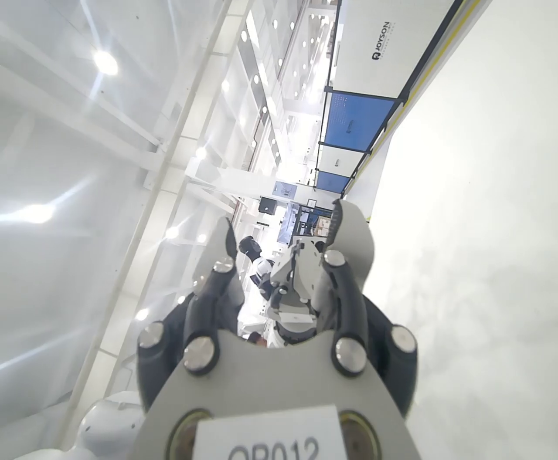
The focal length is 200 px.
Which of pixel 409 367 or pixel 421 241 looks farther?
pixel 421 241

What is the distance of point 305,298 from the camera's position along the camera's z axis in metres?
0.197

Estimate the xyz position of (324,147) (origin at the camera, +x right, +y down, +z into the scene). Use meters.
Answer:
(0.569, -1.246, 3.572)

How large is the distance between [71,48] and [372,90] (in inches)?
138.28

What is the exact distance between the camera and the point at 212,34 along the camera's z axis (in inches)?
134.00

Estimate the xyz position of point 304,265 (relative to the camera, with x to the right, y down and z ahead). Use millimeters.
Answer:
(10, 51, 194)

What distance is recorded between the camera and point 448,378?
197mm

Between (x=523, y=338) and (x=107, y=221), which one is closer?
(x=523, y=338)

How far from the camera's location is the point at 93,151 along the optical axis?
2.611 m

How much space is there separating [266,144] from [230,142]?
3.838ft

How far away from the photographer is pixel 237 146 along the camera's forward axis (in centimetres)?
466.9

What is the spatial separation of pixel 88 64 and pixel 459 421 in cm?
395.8

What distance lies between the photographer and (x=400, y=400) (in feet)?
0.204

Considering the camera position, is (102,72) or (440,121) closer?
(440,121)

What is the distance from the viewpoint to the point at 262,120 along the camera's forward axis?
202.96 inches

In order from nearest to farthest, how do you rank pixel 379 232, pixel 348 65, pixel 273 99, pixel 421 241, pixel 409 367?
1. pixel 409 367
2. pixel 421 241
3. pixel 379 232
4. pixel 348 65
5. pixel 273 99

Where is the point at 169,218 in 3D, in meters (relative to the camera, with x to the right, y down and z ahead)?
(-2.085, 0.049, 3.237)

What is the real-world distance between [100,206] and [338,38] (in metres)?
3.778

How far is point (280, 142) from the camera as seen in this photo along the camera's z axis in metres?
5.643

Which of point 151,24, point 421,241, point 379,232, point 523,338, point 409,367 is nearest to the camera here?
point 409,367

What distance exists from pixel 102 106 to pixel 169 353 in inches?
150.01

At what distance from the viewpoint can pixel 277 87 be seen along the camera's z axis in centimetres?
493.5

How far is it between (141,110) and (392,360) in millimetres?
4093
